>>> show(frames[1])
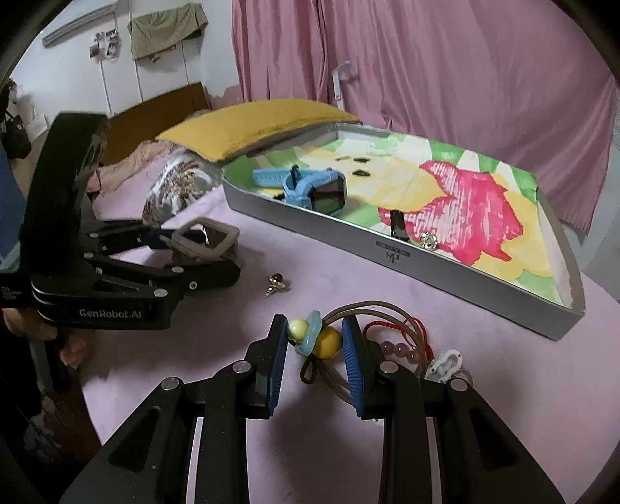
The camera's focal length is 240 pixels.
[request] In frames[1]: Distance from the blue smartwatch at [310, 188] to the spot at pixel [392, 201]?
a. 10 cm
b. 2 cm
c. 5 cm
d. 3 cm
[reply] a
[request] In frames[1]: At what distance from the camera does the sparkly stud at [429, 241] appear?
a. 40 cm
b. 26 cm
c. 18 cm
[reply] c
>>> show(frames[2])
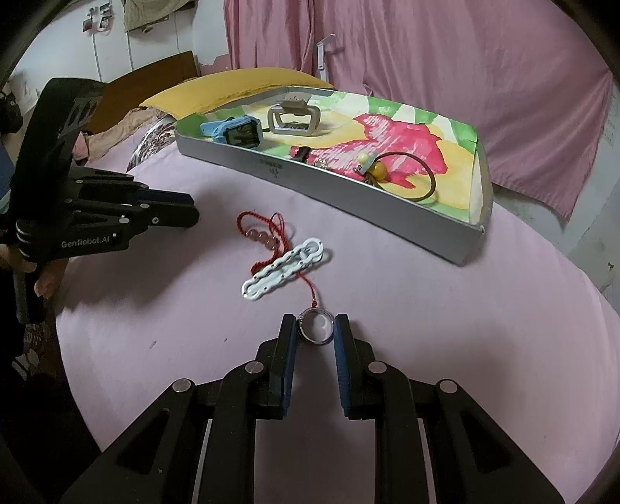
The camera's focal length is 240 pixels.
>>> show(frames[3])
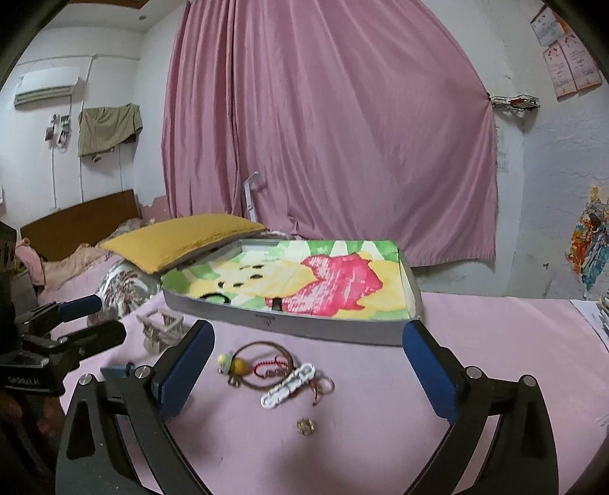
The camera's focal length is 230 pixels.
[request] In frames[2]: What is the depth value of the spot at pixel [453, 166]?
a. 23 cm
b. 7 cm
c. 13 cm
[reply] a
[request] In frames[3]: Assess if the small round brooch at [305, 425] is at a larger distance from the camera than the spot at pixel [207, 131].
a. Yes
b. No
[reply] b
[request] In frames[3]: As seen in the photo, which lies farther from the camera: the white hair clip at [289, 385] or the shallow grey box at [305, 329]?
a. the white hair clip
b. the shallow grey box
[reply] b
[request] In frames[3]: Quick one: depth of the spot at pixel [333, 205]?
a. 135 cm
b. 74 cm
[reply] a
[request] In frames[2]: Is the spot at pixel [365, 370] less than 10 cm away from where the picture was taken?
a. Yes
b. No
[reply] a
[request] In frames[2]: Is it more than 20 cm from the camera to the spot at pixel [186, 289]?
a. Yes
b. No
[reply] b
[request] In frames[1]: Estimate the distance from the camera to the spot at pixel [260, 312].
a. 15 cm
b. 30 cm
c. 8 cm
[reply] a
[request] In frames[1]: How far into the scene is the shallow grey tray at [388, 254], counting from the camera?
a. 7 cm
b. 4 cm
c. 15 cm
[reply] c
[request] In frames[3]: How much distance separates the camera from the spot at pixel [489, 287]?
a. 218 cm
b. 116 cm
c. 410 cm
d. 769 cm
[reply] b
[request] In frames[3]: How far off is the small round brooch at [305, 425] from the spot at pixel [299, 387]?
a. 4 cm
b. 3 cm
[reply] a
